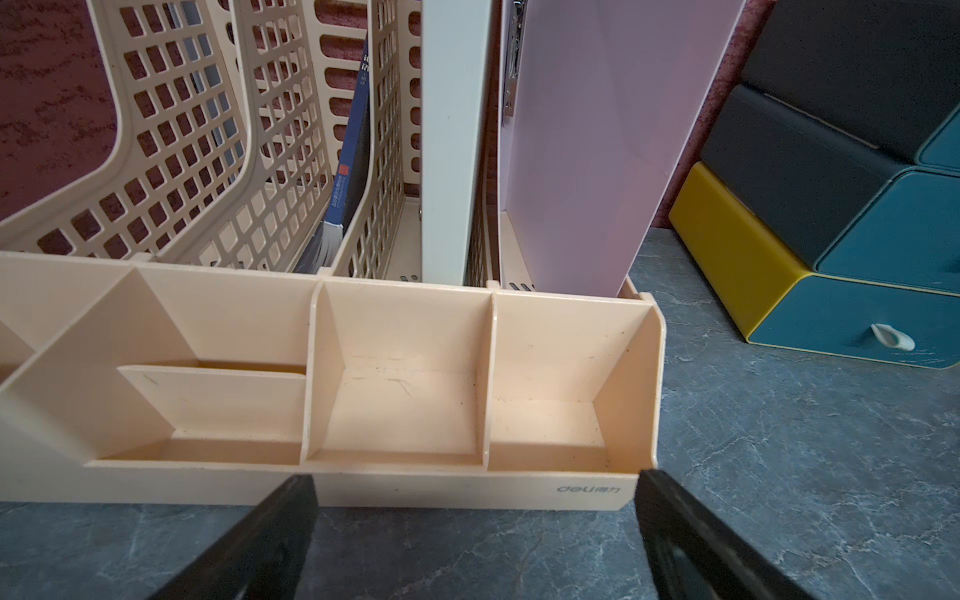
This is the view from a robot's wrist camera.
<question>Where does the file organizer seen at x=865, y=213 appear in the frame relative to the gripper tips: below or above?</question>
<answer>Above</answer>
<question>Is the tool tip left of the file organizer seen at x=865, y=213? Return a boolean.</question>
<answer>True</answer>
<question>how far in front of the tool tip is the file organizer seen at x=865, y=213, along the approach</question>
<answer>15.1 centimetres</answer>
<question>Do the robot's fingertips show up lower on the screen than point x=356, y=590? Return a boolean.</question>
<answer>False</answer>
